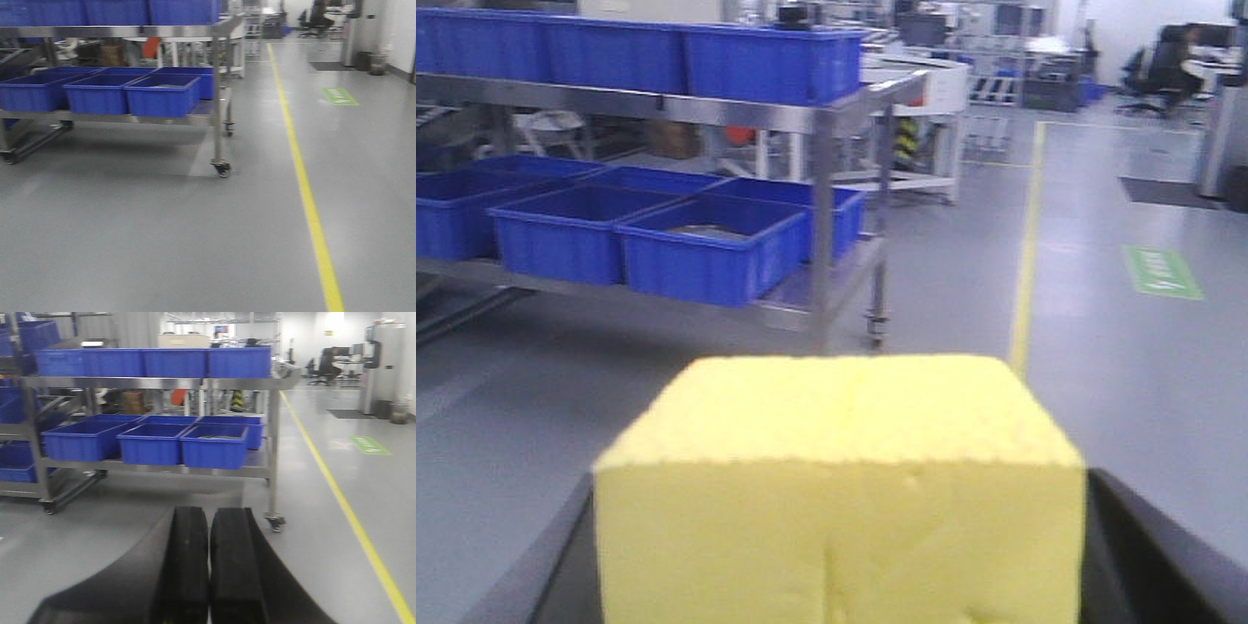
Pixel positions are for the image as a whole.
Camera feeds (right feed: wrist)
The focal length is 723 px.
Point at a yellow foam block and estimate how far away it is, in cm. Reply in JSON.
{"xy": [839, 523], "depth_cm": 7.7}
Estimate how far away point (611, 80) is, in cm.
172.3
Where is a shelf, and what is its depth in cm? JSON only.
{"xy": [822, 215], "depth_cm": 167.7}
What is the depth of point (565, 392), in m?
2.131
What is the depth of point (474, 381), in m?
2.188
